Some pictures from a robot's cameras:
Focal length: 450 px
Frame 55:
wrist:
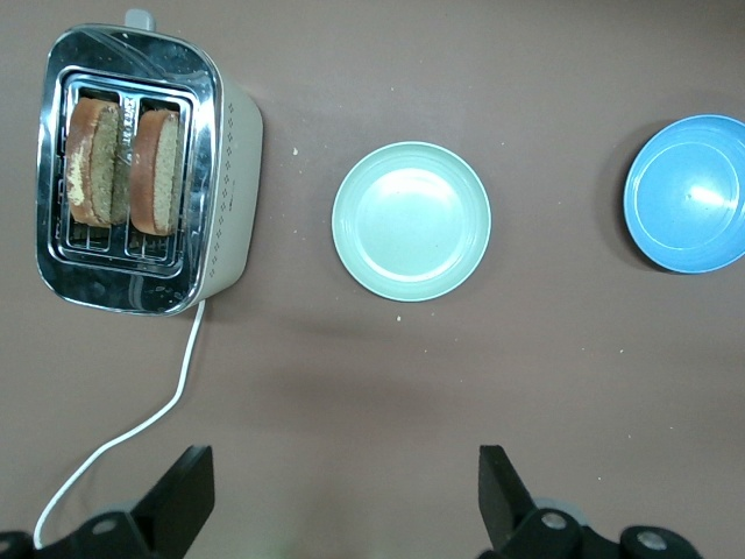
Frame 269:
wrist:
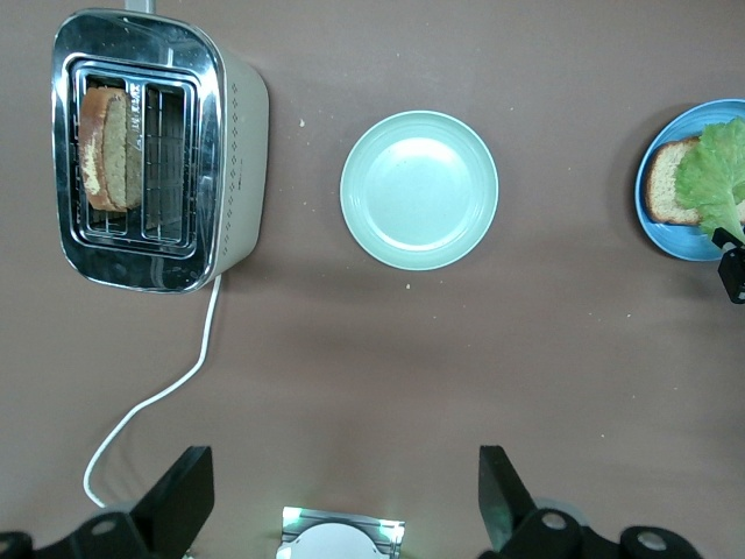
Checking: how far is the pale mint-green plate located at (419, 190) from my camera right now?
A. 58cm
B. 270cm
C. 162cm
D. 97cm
A
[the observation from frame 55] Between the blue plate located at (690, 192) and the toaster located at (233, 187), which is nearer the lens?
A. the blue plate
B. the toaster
B
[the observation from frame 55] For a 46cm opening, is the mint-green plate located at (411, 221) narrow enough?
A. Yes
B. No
A
